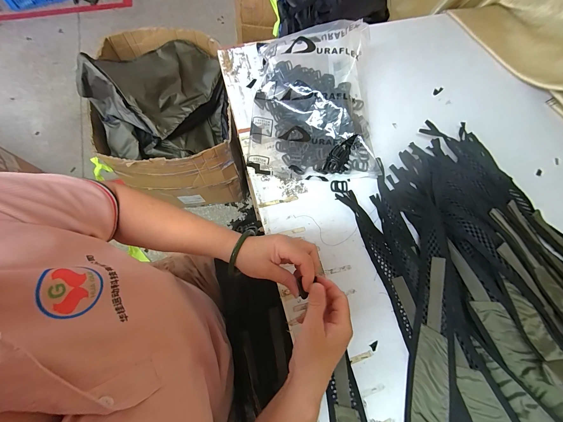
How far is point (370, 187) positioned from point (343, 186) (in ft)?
0.194

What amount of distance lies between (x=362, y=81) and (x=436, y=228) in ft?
1.239

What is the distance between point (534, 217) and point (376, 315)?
38.8 cm

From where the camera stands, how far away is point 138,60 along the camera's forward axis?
0.850 m

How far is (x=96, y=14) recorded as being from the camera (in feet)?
5.187

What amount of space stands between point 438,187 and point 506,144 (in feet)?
0.900

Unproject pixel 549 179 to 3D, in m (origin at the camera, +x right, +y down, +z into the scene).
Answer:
(0.610, -0.071, 0.559)

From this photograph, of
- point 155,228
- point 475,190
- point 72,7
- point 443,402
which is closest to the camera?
point 155,228

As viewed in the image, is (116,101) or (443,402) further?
(116,101)

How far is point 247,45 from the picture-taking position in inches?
25.34

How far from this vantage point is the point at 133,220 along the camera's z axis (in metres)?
0.336

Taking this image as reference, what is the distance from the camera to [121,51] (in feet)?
3.157

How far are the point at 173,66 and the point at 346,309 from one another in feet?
3.241

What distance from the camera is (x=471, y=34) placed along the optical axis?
2.294ft

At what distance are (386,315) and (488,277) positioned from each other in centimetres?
17.9

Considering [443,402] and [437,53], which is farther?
[437,53]

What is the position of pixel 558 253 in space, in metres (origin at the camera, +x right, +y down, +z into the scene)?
(0.556, 0.085, 0.494)

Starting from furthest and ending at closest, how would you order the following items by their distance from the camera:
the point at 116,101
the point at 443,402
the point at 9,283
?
1. the point at 116,101
2. the point at 443,402
3. the point at 9,283

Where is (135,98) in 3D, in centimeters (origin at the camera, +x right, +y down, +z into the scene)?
(-44.9, -34.4, 75.3)

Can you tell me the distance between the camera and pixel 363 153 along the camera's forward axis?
0.555 metres

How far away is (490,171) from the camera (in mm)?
509

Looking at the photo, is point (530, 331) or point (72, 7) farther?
point (72, 7)

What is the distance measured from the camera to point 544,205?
541 millimetres
